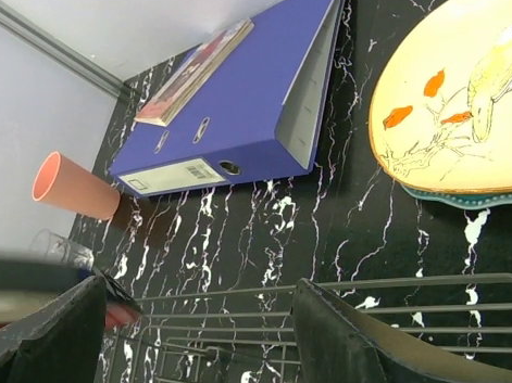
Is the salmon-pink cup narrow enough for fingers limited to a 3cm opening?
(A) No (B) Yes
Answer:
A
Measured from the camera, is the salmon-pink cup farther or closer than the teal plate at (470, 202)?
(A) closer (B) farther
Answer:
B
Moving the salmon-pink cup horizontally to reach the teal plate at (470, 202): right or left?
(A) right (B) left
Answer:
A
